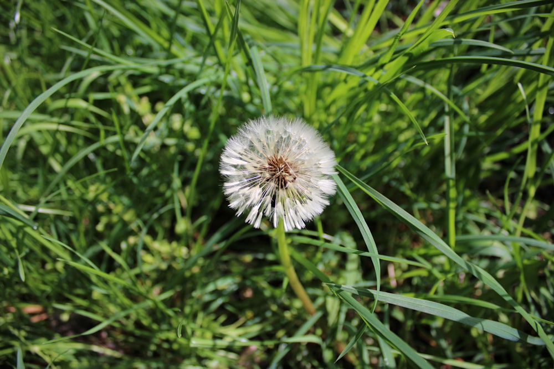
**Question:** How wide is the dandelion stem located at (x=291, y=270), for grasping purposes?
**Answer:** roughly 0.004 m

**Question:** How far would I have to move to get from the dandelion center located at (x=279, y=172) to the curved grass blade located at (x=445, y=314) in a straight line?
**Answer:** roughly 0.082 m

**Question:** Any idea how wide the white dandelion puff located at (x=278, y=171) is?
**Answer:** roughly 0.044 m

